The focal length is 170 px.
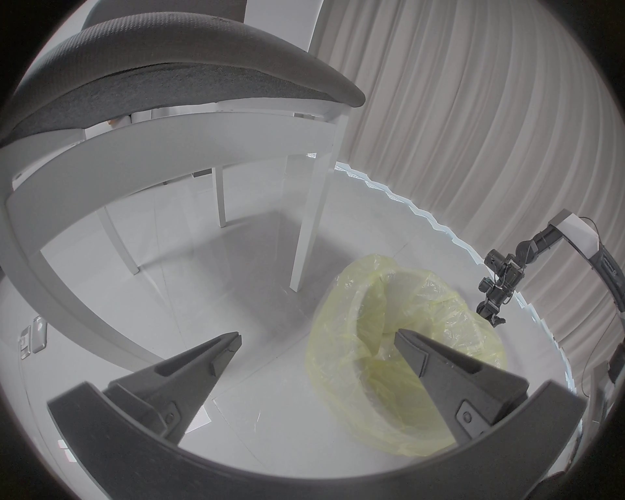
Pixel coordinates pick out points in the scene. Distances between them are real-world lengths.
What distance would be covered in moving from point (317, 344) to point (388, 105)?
5.344 ft

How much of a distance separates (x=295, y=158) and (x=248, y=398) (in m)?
1.64

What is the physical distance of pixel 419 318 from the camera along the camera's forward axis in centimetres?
24.8

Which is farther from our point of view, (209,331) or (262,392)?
(209,331)

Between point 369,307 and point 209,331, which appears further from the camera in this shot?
point 209,331

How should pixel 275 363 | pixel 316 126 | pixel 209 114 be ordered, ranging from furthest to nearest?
pixel 275 363
pixel 316 126
pixel 209 114

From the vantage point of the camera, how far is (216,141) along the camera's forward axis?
0.312ft

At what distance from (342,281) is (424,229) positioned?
102.3 centimetres

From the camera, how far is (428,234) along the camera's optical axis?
93.0 centimetres

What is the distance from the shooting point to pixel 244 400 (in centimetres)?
24.5

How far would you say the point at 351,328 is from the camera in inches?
6.32

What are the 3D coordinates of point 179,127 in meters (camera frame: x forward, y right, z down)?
(0.069, -0.079, -0.073)

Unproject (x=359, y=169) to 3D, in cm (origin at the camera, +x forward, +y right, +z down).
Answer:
(141.1, 41.6, -73.9)

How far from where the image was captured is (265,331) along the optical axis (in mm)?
360

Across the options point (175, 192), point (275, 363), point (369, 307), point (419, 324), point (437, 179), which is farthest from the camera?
point (437, 179)

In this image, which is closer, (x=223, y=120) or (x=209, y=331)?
(x=223, y=120)

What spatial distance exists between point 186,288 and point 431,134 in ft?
5.17

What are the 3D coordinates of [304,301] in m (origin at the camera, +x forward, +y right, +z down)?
(0.441, -0.023, 0.134)

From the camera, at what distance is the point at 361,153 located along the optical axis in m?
1.32

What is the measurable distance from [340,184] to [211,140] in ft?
3.84

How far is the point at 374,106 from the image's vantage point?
105.1 cm

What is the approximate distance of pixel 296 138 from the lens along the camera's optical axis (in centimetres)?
15.3
